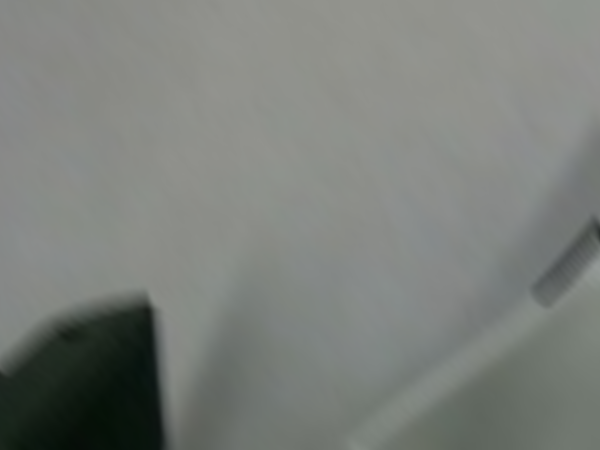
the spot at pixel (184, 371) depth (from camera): 5 in
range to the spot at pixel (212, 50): 5 in
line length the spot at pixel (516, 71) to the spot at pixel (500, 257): 1 in
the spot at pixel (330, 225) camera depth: 5 in
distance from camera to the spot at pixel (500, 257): 5 in
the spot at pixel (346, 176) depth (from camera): 5 in
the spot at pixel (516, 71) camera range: 5 in
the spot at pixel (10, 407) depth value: 3 in
